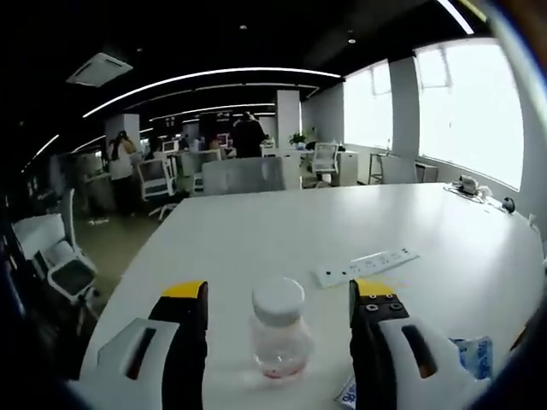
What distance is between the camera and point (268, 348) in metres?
0.097

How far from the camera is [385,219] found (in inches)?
21.55

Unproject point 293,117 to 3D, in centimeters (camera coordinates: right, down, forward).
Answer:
(47.0, -267.8, 519.4)

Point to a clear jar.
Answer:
(278,329)

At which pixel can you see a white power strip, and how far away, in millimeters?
(366,266), 347 millimeters

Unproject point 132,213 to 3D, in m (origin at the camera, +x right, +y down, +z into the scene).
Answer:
(-2.612, 0.194, 2.462)

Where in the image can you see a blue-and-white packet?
[468, 354]

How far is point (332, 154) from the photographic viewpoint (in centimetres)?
305.6

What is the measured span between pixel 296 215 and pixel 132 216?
3176mm

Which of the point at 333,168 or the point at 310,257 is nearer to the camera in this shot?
the point at 310,257

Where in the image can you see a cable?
[468, 196]

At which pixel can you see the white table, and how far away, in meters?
(256, 231), 0.516 meters

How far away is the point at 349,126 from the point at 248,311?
14.537 ft

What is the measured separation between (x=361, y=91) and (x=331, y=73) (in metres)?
0.972

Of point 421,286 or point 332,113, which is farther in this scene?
point 332,113

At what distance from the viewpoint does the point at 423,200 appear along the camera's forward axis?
70.7cm

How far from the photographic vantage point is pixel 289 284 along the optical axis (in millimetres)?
104

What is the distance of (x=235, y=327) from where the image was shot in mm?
226

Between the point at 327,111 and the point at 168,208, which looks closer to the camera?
the point at 168,208

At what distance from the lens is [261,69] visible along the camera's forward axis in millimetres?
3229

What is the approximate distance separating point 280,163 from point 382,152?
2768 millimetres

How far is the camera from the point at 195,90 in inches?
157.85
